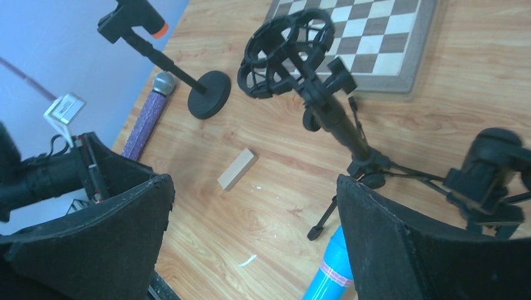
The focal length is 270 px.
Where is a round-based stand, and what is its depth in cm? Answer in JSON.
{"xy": [205, 104], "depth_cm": 54.2}
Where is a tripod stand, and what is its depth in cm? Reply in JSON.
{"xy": [498, 157], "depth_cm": 17.6}
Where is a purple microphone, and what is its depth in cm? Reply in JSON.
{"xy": [164, 82], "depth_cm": 62.8}
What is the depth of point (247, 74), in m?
0.24
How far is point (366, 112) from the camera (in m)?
0.36
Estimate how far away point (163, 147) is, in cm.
59.8
